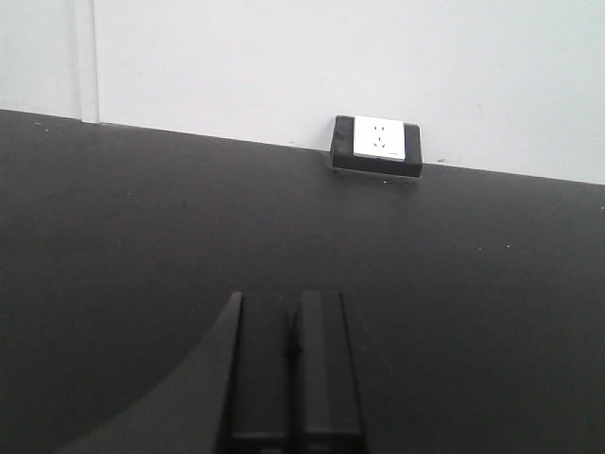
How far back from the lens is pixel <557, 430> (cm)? 32.3
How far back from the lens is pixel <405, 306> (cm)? 43.7
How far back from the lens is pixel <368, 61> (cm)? 78.6
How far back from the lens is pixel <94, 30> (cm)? 78.7
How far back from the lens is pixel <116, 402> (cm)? 30.2
